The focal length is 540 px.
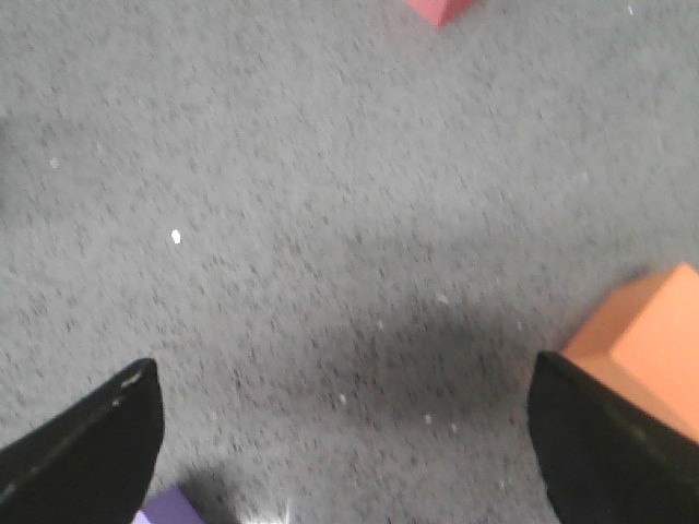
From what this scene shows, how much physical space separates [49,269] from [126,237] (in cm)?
4.2

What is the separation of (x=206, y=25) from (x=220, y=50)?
0.02 metres

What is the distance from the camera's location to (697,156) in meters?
0.33

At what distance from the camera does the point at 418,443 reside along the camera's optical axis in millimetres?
276

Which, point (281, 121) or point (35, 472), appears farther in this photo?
point (281, 121)

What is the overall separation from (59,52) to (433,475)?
0.32m

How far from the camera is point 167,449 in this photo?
0.27 meters

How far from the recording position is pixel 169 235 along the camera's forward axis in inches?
11.83

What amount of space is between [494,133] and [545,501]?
20.6cm

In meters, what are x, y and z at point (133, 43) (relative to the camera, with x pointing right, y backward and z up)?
(-0.131, -0.335, 0.127)

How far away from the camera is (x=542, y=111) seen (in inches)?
13.29

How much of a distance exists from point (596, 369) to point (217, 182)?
0.723ft

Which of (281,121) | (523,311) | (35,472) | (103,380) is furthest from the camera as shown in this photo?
(281,121)

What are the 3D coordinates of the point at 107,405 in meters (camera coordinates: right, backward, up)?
(-0.037, -0.084, -0.024)

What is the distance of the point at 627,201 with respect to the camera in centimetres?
32.3

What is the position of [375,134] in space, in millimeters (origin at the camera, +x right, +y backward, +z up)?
(18, -326, 69)

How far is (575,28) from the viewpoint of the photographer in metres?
0.36

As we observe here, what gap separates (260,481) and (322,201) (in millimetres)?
152

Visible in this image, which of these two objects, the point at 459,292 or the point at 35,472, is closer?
the point at 35,472

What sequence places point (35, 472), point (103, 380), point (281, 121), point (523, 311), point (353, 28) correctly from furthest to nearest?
1. point (353, 28)
2. point (281, 121)
3. point (523, 311)
4. point (103, 380)
5. point (35, 472)

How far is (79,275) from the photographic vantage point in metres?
0.29

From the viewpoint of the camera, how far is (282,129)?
0.32 metres

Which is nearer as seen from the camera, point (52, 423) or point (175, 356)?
point (52, 423)
